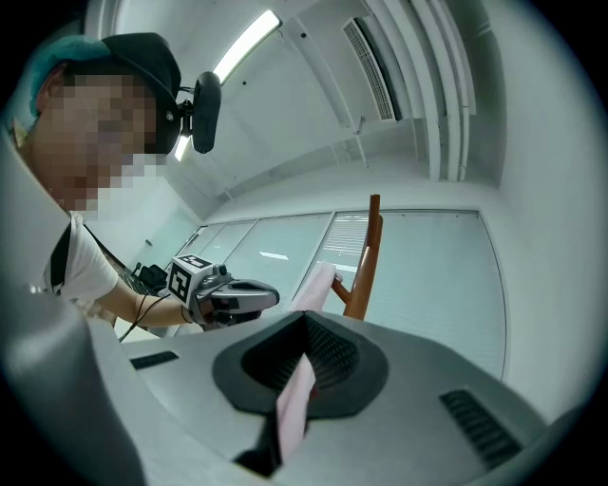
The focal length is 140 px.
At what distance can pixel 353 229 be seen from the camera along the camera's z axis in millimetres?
962

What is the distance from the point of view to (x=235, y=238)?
1630mm

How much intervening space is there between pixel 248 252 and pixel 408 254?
1281 mm

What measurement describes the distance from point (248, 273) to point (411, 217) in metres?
1.27

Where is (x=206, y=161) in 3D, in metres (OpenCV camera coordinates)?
(-2.247, -1.805, 2.721)

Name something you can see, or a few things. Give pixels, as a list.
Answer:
- rack (366, 255)
- garment (318, 286)

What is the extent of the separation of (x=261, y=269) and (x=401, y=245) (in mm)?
975

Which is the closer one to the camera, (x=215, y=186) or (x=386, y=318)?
(x=386, y=318)

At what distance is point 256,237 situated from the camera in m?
1.45

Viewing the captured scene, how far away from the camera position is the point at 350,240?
0.92 m

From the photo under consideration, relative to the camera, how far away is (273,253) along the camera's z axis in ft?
3.79

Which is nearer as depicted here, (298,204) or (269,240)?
(269,240)

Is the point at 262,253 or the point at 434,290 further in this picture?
the point at 262,253

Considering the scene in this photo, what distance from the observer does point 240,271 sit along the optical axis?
1.18m

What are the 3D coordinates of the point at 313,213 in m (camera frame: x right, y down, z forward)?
(0.083, -0.240, 1.280)

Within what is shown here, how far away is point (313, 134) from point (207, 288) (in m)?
2.02

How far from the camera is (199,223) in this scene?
317.7 centimetres

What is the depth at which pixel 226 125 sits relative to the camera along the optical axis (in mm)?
1902
